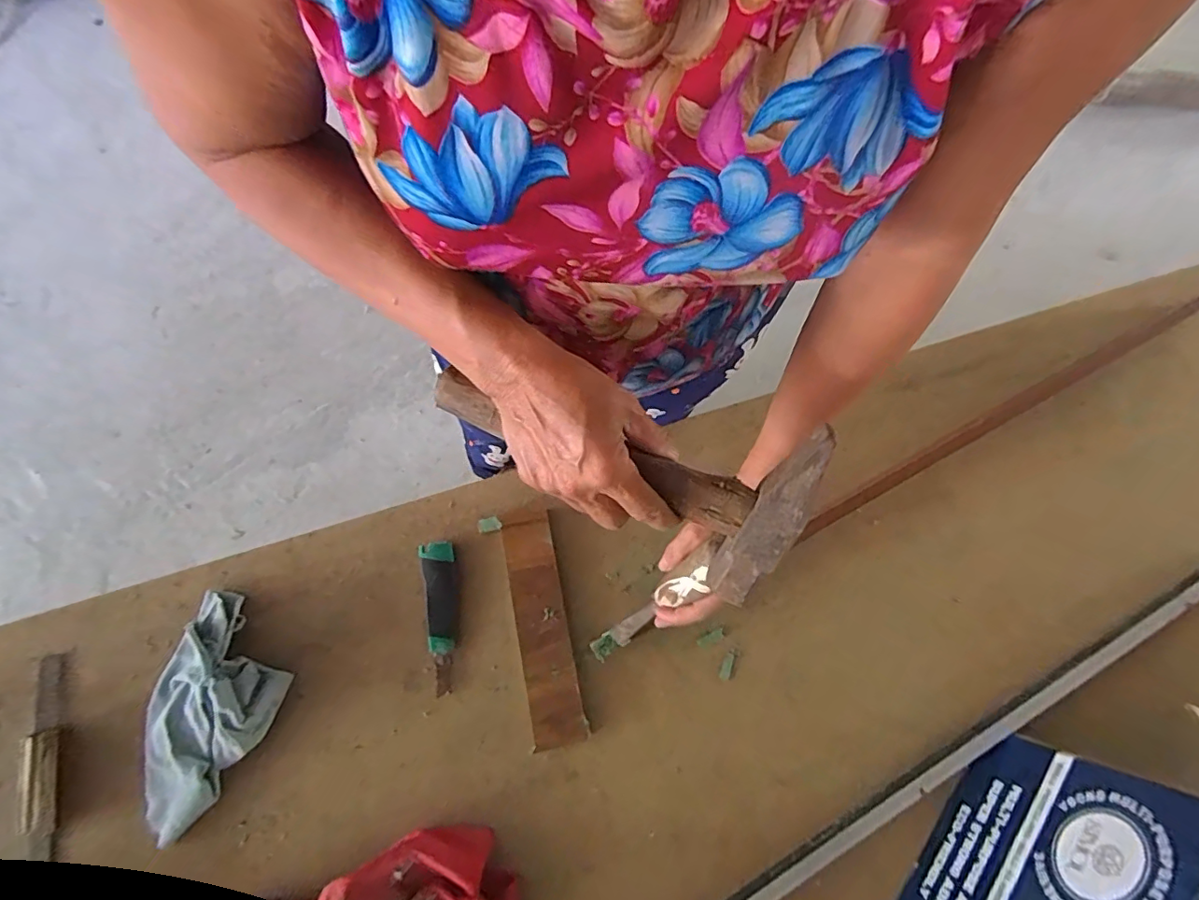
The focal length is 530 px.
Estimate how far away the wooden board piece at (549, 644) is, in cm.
61.4
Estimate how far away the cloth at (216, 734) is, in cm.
55.8
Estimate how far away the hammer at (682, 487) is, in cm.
34.1
